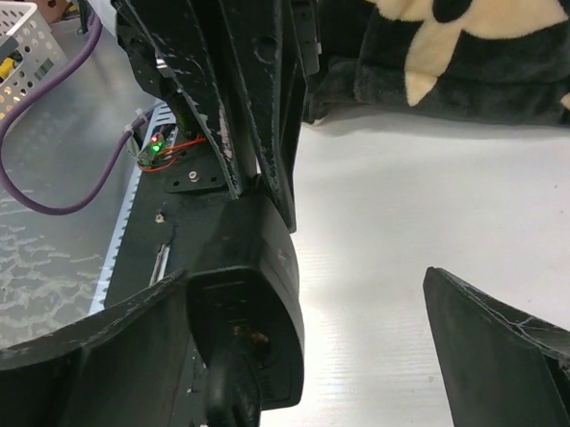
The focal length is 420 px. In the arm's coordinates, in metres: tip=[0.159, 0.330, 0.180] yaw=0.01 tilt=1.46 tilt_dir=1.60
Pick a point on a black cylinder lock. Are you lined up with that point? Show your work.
Black cylinder lock: pixel (244, 312)
Where the gripper would land, going straight down: (355, 384)
Offset right in the image ≈ -0.013 m
Offset up in the image ≈ -0.025 m (measured parallel to the ground, though from here the point appears above the landing spot)
Image right, in the arm's axes = (cos(yaw), sin(yaw)) = (cos(0.01), sin(0.01)) = (1.000, 0.010)
Image up, in the arm's axes = (-sin(yaw), cos(yaw)) = (-0.010, 1.000)
Move = offset right × image right + offset up × image up = -0.013 × (1.000, 0.010) + (-0.025) × (-0.010, 1.000) = (-0.013, -0.025) m
Goal = tip + move = (0.159, 0.330) + (-0.013, -0.025) = (0.146, 0.305) m
Distance to move = √((-0.013)² + (-0.025)²) = 0.028 m
Lined up (within 0.02 m)? 0.028 ≥ 0.02, so no
